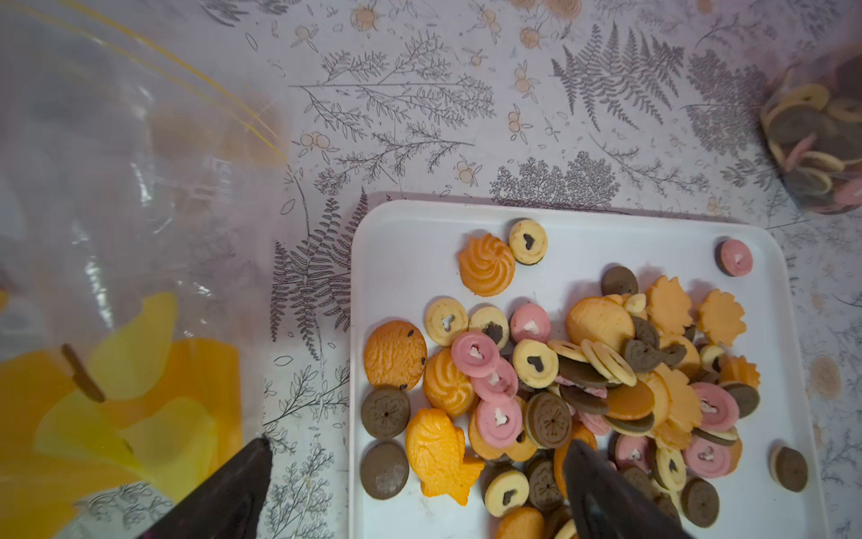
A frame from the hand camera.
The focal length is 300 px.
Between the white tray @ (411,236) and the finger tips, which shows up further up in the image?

the white tray @ (411,236)

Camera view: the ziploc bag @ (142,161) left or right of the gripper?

left

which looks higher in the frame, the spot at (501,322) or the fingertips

the spot at (501,322)

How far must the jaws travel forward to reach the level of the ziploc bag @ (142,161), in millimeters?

129 mm

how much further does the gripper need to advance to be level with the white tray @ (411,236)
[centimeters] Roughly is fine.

13 cm

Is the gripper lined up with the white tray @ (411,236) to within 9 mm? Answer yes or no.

no

